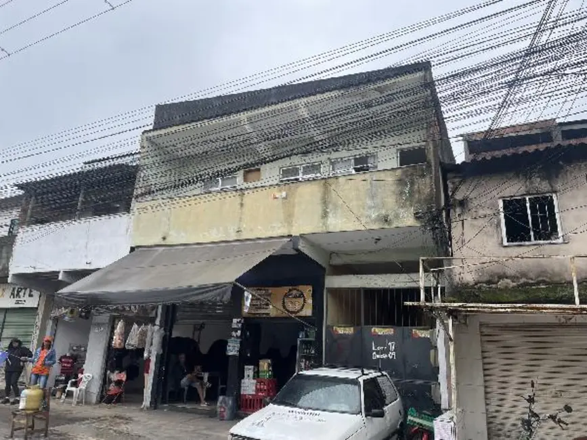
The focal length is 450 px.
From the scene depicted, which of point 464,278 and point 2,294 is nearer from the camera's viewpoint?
point 464,278

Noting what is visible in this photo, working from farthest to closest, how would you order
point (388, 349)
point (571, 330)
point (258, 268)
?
point (258, 268) > point (388, 349) > point (571, 330)

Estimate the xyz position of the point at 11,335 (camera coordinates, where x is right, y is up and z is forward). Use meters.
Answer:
(-10.82, -4.44, 17.22)

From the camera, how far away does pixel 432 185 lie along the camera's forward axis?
33.4 feet

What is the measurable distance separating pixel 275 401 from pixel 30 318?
540 inches

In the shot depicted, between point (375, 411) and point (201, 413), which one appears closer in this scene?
point (375, 411)

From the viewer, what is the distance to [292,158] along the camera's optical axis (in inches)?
535

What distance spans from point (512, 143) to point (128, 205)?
12.8 metres

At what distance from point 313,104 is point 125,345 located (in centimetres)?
913

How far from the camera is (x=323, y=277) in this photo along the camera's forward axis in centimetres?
1217

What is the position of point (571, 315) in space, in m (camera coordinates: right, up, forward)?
(5.39, -1.86, 8.70)

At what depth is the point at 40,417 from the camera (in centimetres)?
877

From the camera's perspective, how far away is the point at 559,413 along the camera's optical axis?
8812 millimetres

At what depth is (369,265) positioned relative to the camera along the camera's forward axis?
12.8 meters

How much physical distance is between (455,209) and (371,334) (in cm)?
365

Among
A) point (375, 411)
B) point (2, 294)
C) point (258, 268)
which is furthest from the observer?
point (2, 294)

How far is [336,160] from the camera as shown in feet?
42.6

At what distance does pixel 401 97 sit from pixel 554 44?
442 centimetres

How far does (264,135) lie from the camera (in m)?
13.4

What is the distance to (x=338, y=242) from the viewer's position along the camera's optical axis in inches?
463

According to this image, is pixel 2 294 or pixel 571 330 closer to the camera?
pixel 571 330

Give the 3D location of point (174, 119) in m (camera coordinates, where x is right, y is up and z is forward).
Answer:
(-3.99, 3.37, 15.01)

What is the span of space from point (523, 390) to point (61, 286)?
15451mm
